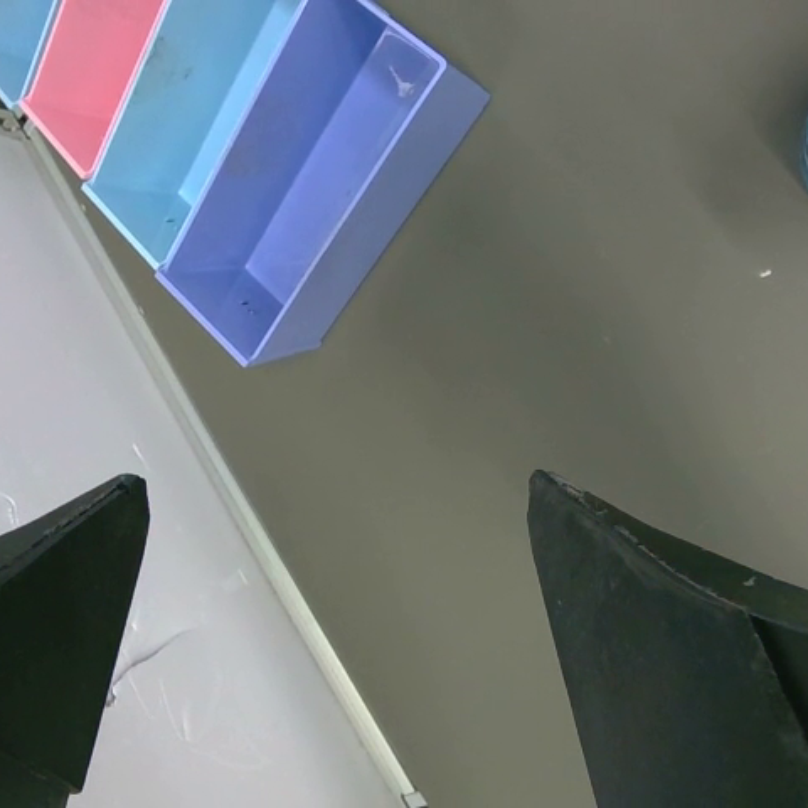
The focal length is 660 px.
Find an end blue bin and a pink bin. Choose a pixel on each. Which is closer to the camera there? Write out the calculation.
End blue bin: pixel (361, 113), depth ≈ 35.4 cm
Pink bin: pixel (98, 37), depth ≈ 39.6 cm
Compare the depths: 35.4 < 39.6
Closer to the camera: end blue bin
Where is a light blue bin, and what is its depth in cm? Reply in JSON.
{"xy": [2, 42], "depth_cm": 42.7}
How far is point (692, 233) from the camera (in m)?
0.284
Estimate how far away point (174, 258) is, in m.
0.350
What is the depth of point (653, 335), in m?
0.300
